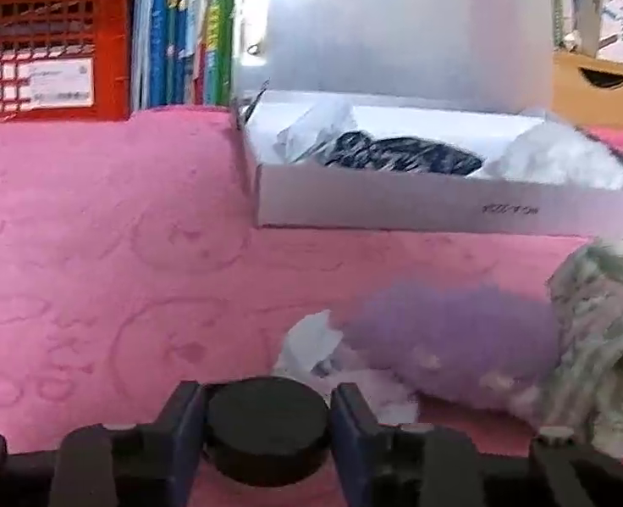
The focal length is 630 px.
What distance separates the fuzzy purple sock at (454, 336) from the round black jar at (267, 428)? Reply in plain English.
A straight line from the fuzzy purple sock at (454, 336) to the round black jar at (267, 428) would be 9.7 centimetres long.
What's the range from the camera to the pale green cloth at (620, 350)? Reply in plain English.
The estimated depth of the pale green cloth at (620, 350) from the camera is 18.0 centimetres.
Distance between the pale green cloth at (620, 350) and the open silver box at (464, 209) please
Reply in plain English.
Measured in 3D, the distance from the pale green cloth at (620, 350) to the open silver box at (464, 209) is 19.2 centimetres.
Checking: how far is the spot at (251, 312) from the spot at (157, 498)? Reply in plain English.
The actual distance between the spot at (251, 312) and the spot at (157, 498) is close to 17.6 centimetres.
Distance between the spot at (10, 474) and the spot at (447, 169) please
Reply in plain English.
The Euclidean distance from the spot at (10, 474) to the spot at (447, 169) measures 34.1 centimetres.
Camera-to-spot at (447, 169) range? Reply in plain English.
Seen from the camera, the spot at (447, 169) lies at a depth of 38.9 centimetres.
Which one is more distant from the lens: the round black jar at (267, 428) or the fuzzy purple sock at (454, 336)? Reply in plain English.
Measured from the camera, the farther of the round black jar at (267, 428) and the fuzzy purple sock at (454, 336) is the fuzzy purple sock.
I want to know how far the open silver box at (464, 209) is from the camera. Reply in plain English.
The camera depth at the open silver box at (464, 209) is 36.4 centimetres.
